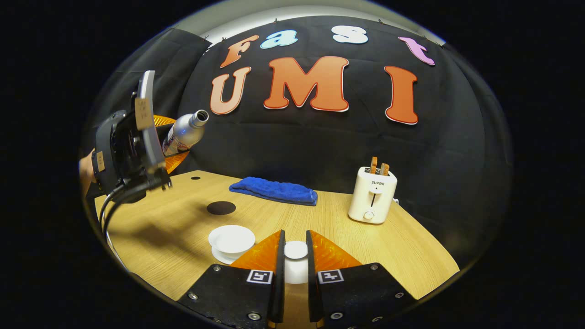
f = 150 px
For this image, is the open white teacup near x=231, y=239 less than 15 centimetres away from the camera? no
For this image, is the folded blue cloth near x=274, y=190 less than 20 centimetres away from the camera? no
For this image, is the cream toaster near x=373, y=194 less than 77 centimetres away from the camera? yes
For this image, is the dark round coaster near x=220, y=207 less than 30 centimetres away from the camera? no
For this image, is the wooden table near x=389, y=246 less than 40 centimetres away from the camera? yes
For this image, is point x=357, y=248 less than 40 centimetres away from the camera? yes
